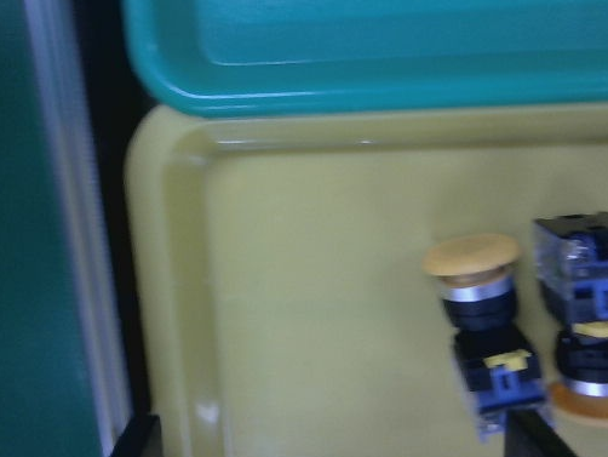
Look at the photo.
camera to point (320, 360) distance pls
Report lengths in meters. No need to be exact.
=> 0.26 meters
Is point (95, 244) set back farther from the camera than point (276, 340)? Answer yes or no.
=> No
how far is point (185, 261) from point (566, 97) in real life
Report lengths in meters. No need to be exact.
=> 0.16 meters
